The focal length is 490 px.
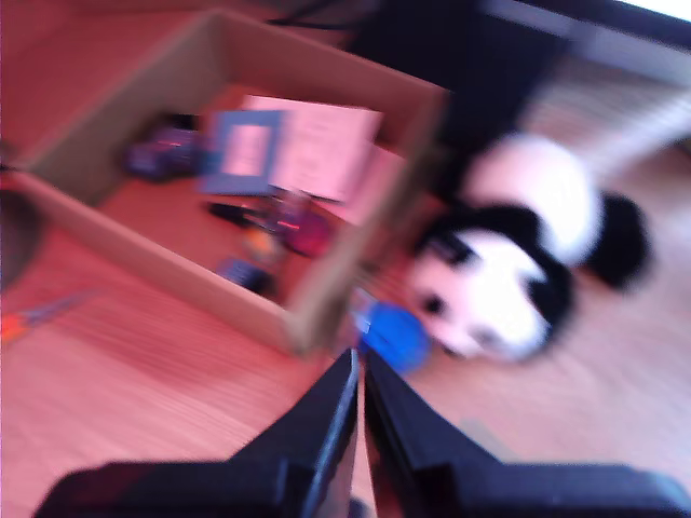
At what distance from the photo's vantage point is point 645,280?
1.124 ft

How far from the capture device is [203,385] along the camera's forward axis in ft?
0.991

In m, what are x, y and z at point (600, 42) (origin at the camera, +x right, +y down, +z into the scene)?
(0.238, -0.207, 0.472)

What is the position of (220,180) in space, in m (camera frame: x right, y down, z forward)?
(-0.101, -0.061, 0.380)

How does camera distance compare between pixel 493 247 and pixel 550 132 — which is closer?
pixel 493 247

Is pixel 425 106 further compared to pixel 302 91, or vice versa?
pixel 302 91

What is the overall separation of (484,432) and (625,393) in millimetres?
92

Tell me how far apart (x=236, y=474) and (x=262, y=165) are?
0.346m

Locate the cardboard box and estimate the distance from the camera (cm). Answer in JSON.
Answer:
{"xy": [325, 291], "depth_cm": 29.0}

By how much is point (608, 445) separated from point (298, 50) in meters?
0.345

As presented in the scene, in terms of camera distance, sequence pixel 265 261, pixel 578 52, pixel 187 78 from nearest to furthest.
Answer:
pixel 265 261
pixel 187 78
pixel 578 52

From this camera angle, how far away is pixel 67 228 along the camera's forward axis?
0.339 meters

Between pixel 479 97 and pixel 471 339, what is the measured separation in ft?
0.790

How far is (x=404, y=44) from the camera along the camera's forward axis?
0.471 m

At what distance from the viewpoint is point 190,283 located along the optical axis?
0.942 feet

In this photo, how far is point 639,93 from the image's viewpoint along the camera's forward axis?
446 mm

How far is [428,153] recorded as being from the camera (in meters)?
0.391

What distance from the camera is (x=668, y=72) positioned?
46.4cm
